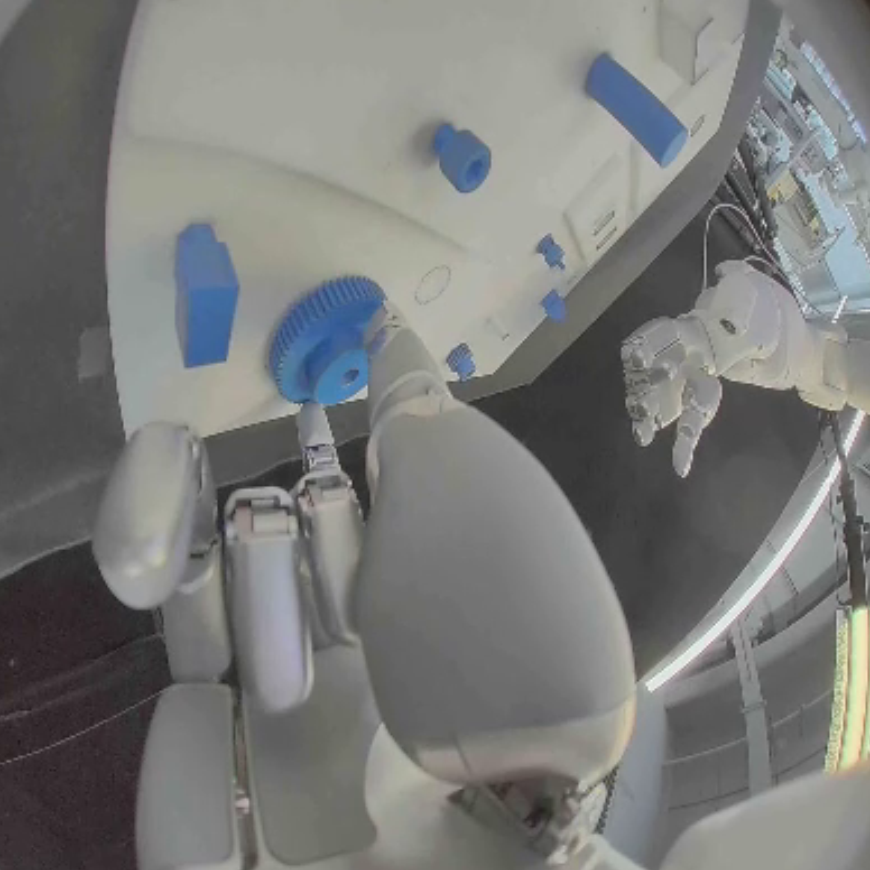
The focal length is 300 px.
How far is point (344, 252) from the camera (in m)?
0.103
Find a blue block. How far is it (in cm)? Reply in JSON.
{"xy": [207, 288], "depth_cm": 5.4}
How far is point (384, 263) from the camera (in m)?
0.121
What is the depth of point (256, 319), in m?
0.102
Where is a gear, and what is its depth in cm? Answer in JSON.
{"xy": [330, 341], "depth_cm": 11.5}
